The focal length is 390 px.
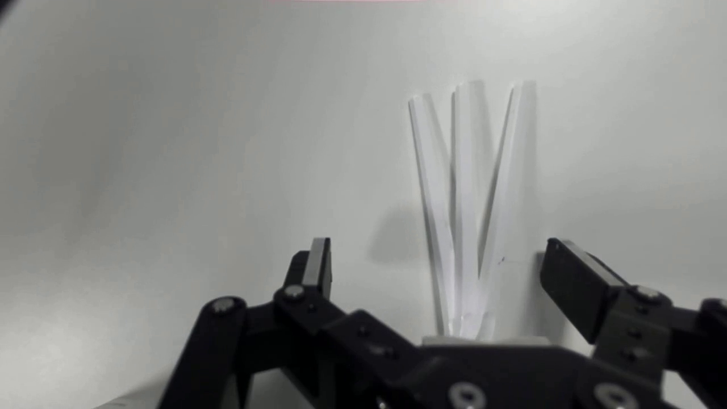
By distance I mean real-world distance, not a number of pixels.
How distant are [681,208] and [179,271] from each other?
218mm

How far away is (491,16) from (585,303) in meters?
0.12

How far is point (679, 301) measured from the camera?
5.94 inches

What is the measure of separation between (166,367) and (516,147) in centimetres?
19.1

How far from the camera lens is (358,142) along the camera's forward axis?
0.17 meters

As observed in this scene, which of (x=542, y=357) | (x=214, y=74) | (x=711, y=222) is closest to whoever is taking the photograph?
(x=542, y=357)

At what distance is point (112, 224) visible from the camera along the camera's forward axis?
0.20 metres

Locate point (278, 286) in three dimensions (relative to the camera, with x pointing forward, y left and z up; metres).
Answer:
(0.180, 0.037, -0.038)

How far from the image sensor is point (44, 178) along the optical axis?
0.668ft

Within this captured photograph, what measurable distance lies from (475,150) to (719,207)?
0.09 m

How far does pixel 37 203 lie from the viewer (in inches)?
8.02

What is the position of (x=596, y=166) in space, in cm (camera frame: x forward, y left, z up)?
(15.8, -9.7, 1.5)

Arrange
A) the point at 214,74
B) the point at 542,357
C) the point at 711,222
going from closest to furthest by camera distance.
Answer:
the point at 542,357
the point at 711,222
the point at 214,74

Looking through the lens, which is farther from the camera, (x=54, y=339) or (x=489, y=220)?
(x=54, y=339)

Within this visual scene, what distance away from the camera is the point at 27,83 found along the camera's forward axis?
207 mm

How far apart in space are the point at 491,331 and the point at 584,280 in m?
0.05

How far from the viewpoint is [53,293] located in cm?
20.0

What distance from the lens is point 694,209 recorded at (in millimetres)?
151

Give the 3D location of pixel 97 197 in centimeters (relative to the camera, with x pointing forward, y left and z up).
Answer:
(19.8, 13.2, 0.3)

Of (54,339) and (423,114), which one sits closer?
(423,114)

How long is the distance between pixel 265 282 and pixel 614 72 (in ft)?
0.57

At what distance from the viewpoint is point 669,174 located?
153mm

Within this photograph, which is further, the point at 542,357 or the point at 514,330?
the point at 514,330
